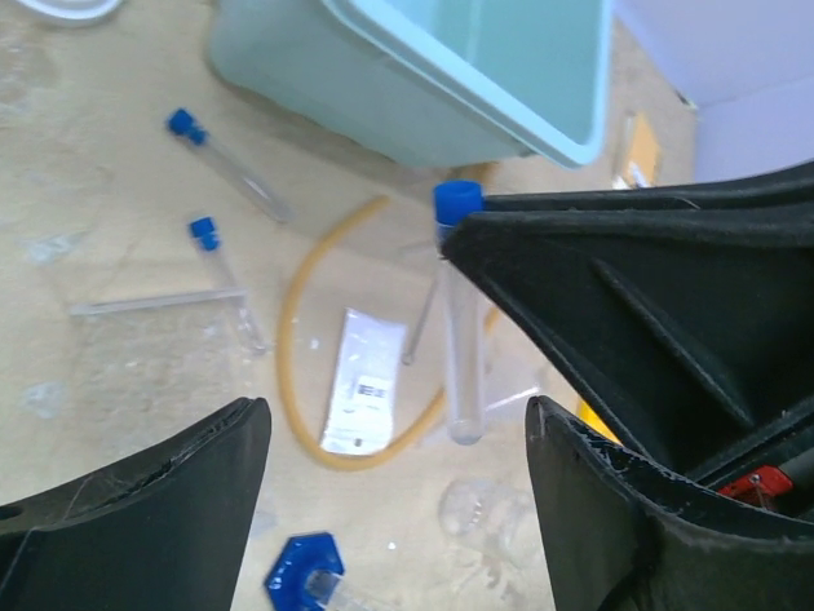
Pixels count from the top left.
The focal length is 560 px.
If the held tube and the blue-based cylinder near (309, 583) swapped places, which way would the blue-based cylinder near (309, 583) have to move across the image, left or right?
Right.
Looking from the camera, where would a wedge on the blue-based cylinder near (309, 583) stop it from drifting sideways into the held tube, right or left?
Right.
If the screen darkens row by row starting at the bottom, which of the held tube or the blue-based cylinder near (309, 583) goes dark first?
The blue-based cylinder.
Is the sign of range_to(the white packet near (366, 381)) minus range_to(the held tube) positive or negative?
Positive.
If someone viewed this photo upside down, would the blue-based cylinder near (309, 583) look lower than the held tube to them?
No.
